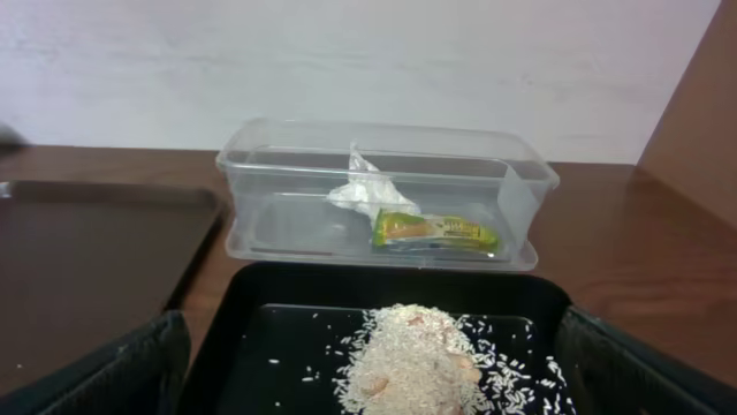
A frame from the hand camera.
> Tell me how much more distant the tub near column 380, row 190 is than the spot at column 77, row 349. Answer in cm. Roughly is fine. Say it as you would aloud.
Fourteen centimetres.
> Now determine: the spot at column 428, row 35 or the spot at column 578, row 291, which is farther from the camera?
The spot at column 428, row 35.
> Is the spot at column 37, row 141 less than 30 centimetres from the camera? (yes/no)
No.
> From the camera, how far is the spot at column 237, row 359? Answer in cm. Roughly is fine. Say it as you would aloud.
Twenty-eight centimetres.
